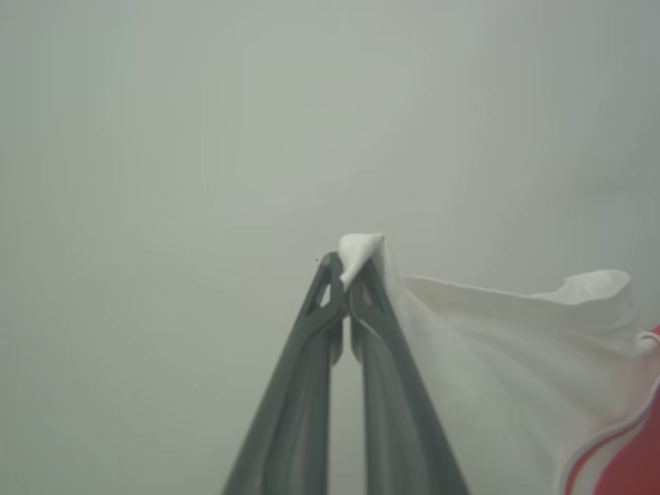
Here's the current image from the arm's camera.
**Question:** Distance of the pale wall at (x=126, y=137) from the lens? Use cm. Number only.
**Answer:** 44.4

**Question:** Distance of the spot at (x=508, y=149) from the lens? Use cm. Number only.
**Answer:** 47.2

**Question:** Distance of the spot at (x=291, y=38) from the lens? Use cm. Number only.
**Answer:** 45.9

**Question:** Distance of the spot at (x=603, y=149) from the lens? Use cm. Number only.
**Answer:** 48.2

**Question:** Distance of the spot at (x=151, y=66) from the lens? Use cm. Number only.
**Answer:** 44.8

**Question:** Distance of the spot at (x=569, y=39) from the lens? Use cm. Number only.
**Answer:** 47.2

